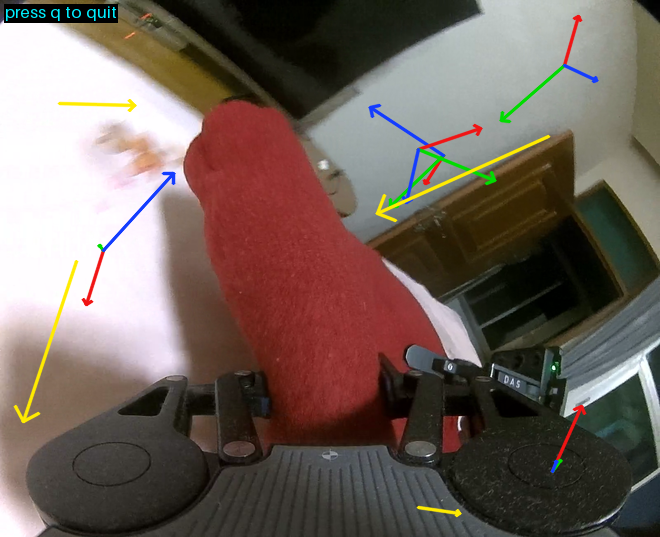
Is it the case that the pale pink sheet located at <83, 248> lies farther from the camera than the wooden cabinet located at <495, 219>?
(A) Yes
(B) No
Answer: B
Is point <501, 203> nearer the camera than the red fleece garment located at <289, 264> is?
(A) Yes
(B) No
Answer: B
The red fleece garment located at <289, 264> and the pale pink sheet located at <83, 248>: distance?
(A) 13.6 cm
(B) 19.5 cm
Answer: A
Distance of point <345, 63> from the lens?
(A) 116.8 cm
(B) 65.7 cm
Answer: B
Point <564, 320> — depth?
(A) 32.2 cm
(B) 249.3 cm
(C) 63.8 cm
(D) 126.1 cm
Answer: B
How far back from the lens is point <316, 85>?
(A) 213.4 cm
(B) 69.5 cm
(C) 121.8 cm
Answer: B
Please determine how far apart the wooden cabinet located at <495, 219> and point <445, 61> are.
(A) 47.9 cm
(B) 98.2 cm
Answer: B
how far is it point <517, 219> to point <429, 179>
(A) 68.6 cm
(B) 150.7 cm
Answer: A
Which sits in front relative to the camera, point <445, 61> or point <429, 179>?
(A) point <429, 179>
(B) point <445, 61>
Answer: B
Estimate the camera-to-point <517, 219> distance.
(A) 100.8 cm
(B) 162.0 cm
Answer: B
